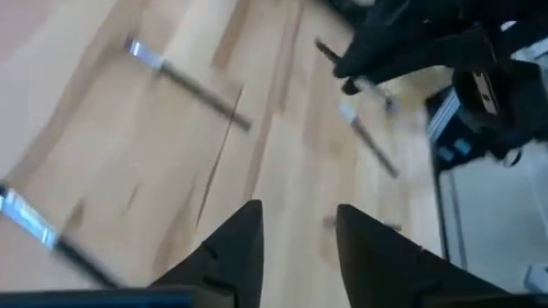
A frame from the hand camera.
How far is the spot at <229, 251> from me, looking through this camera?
Approx. 0.073 metres.
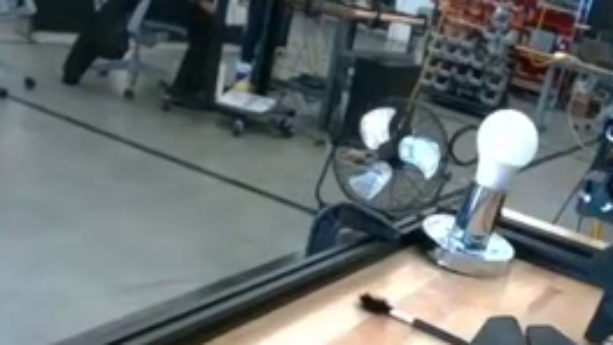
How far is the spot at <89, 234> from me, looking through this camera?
Approx. 2.106 metres.
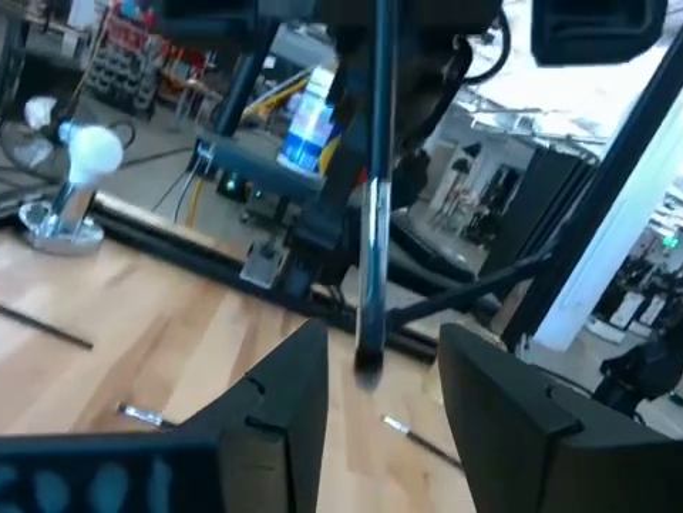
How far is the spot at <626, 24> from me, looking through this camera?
Approx. 0.164 metres.
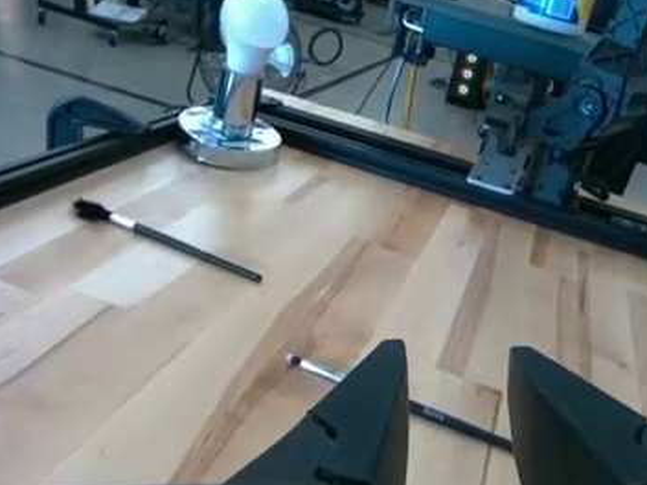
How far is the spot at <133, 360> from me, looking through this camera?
Approx. 0.328 metres.
